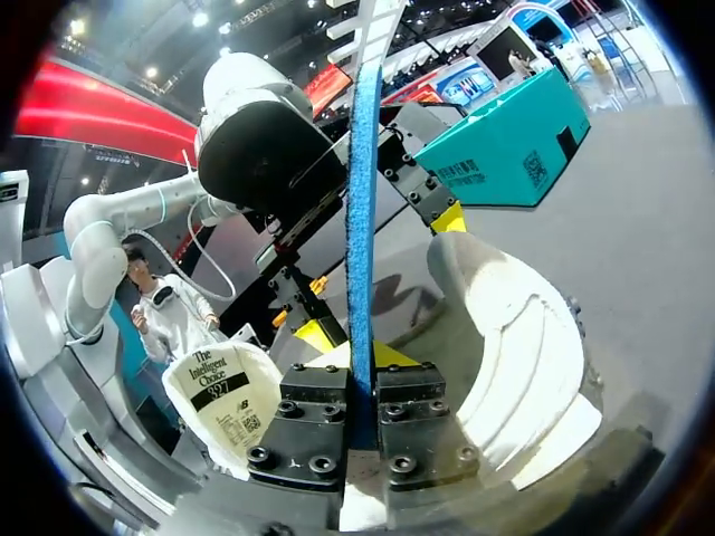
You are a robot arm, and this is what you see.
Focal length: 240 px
From the camera's viewpoint, the closer of the spot at pixel (488, 188) and the spot at pixel (321, 61) is the spot at pixel (488, 188).
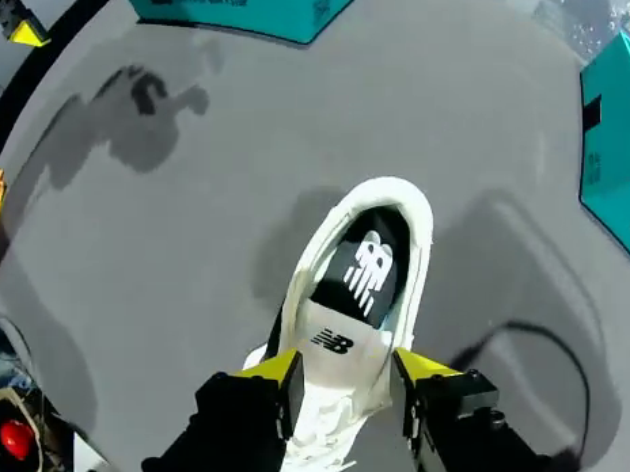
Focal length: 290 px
From the camera's viewpoint, the closer of the spot at pixel (156, 357) and the spot at pixel (531, 38) is the spot at pixel (156, 357).
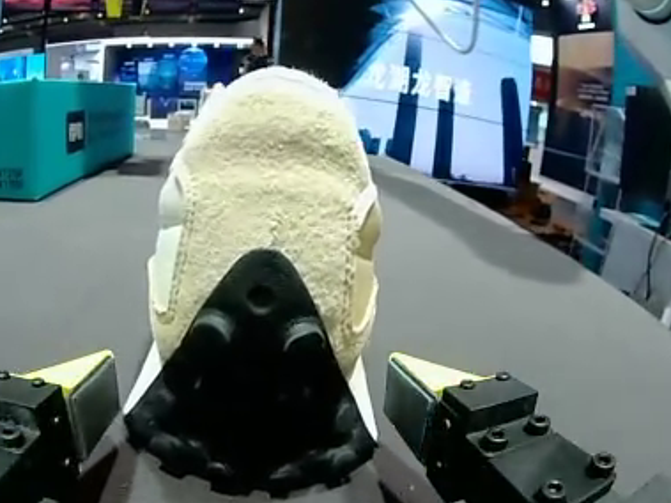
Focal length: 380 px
From the camera's viewpoint, the closer of the spot at pixel (415, 105) and the spot at pixel (383, 316) is the spot at pixel (383, 316).
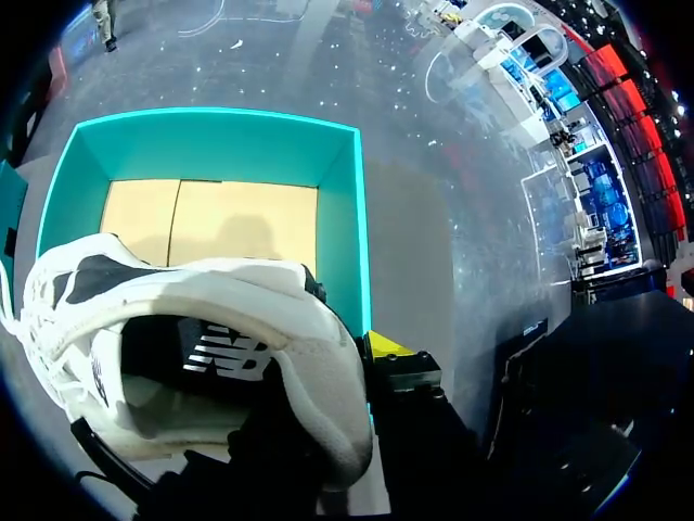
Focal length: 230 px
From the camera's viewpoint, the closer of the spot at pixel (440, 216) and the spot at pixel (204, 219) is the spot at pixel (204, 219).
